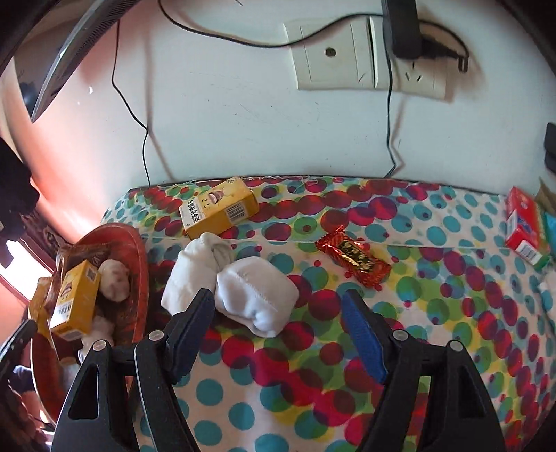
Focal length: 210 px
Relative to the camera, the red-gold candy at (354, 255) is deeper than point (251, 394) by 0.042 metres.
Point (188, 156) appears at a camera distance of 0.312 metres.
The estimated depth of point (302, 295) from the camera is 0.176 metres.
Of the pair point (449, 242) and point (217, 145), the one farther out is point (217, 145).
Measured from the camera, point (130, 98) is 0.232 metres away.
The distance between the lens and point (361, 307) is 0.090 metres.
